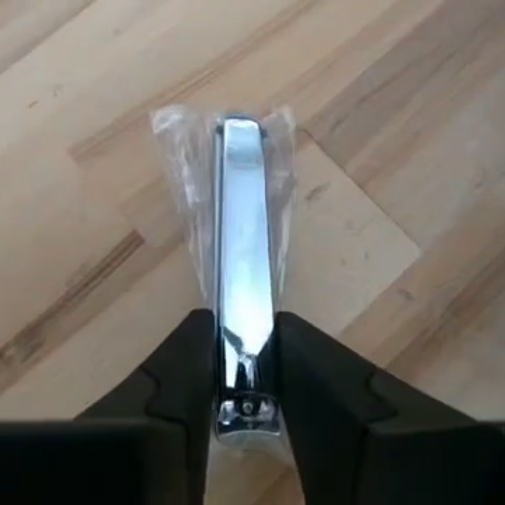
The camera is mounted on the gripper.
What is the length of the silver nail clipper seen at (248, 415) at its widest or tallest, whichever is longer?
around 0.075 metres
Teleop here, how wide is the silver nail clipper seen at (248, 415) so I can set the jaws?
around 0.012 metres
